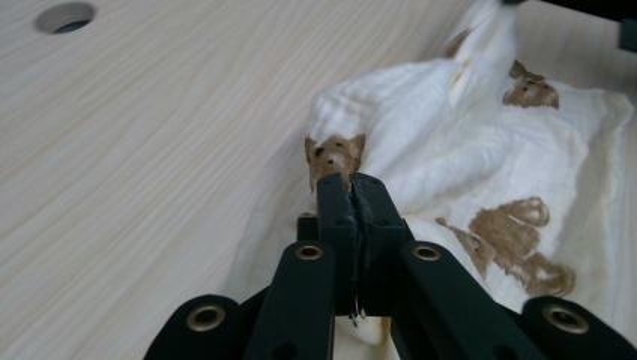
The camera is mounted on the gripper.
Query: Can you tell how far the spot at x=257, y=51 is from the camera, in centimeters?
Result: Somewhere near 25.9 cm.
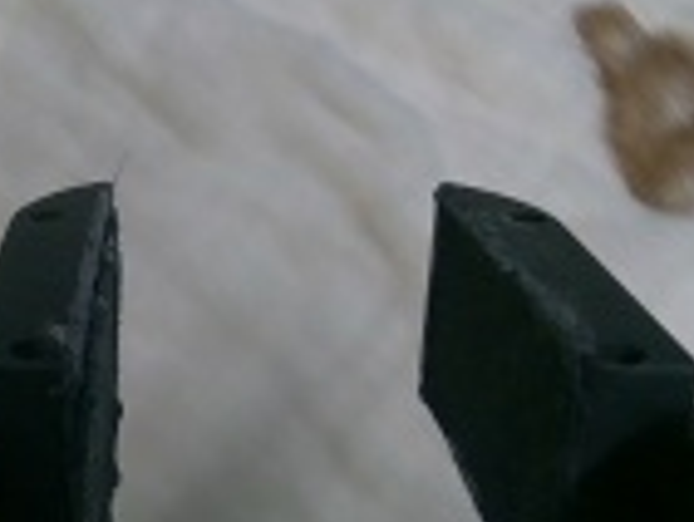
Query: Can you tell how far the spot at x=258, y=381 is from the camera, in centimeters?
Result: Somewhere near 14.6 cm.
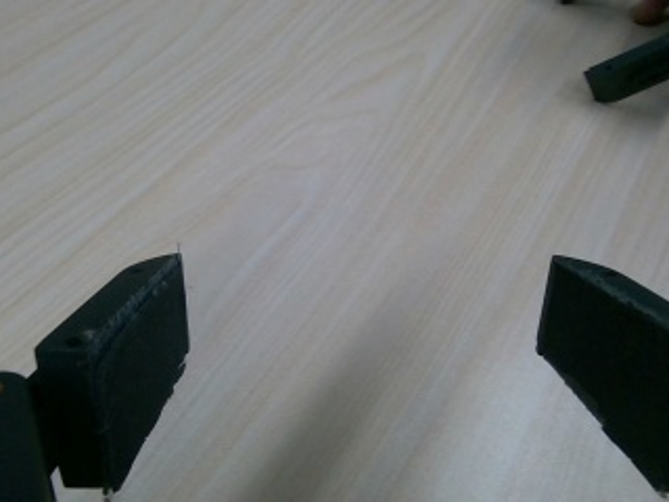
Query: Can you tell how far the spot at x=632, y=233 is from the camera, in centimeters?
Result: Somewhere near 21.0 cm.
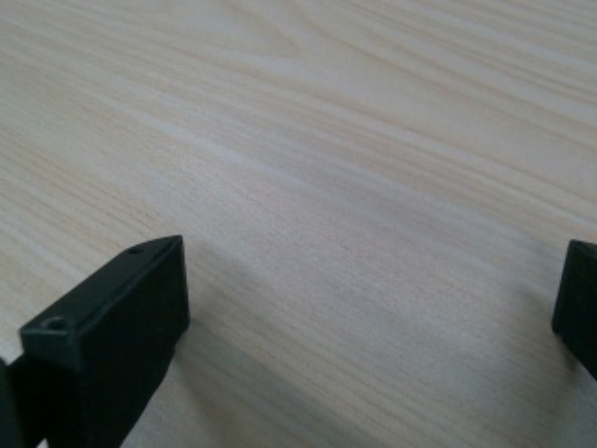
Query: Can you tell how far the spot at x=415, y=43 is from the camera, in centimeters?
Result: Somewhere near 14.3 cm.
